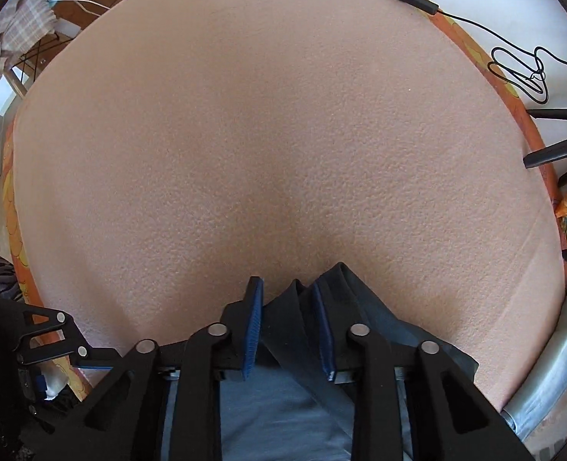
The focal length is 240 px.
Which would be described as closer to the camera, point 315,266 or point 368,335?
point 368,335

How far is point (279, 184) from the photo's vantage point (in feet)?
0.47

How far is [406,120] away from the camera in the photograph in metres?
0.15

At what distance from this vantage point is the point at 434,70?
151 millimetres

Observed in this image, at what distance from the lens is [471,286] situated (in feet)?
0.48

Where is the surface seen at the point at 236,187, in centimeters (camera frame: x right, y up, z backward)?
(-2.9, 2.6, -14.3)

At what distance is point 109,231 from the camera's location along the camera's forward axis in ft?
0.46

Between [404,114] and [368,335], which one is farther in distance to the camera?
[404,114]

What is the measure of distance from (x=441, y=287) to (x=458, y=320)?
40mm

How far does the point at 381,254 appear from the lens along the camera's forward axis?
0.14 metres

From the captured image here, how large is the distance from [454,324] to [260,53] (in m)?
0.26

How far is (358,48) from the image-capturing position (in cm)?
14.8

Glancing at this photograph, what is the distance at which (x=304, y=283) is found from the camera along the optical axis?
142 mm

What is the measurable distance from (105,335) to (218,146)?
0.17 meters

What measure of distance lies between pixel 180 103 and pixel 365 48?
157mm

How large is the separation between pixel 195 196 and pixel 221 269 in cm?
4.9

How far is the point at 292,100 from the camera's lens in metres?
0.14

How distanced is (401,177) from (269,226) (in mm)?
95

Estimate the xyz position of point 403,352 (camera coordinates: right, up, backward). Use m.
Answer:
(0.042, -0.043, -0.068)

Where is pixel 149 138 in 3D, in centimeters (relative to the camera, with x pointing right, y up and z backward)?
(-9.7, 6.6, -14.3)
